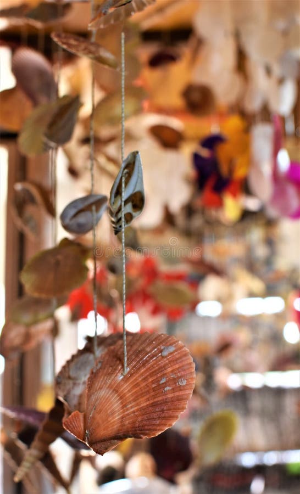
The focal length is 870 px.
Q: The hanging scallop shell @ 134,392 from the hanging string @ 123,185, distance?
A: My estimate is 4.1 inches.
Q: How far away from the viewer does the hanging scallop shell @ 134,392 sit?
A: The depth is 17.1 inches.
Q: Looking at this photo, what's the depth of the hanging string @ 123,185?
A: Estimated at 16.8 inches.
